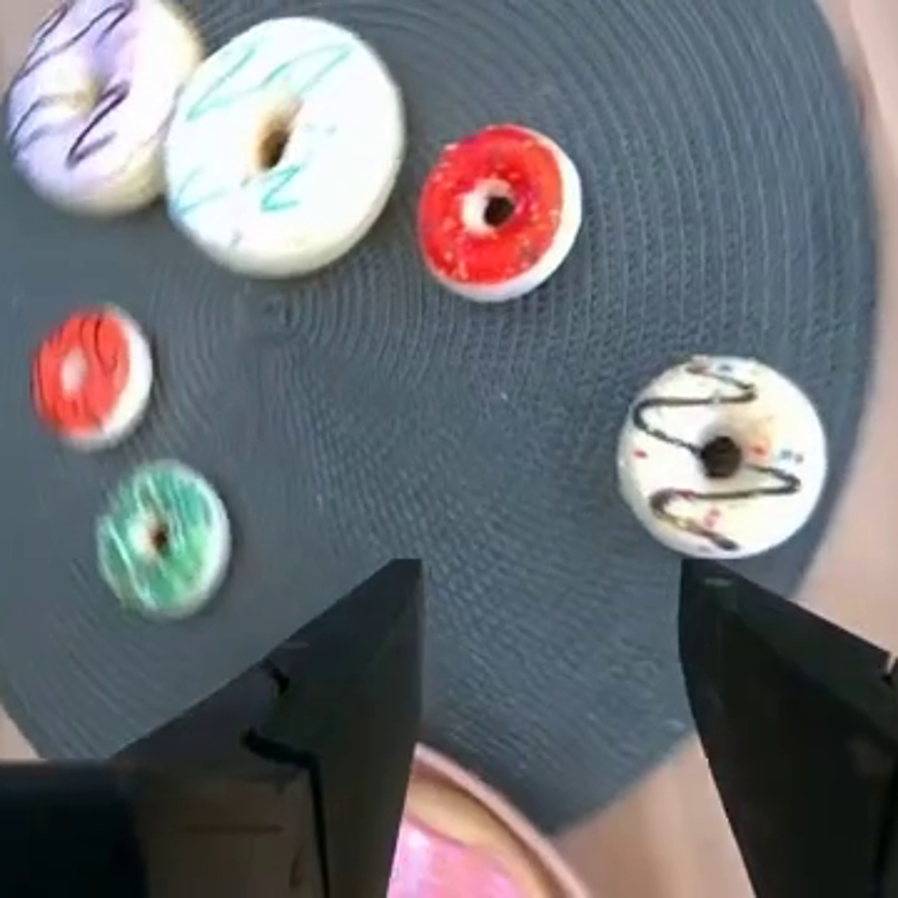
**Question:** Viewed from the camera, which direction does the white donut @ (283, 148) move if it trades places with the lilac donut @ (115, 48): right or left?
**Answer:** left

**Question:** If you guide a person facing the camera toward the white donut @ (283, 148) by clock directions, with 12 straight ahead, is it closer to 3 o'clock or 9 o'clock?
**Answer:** 3 o'clock

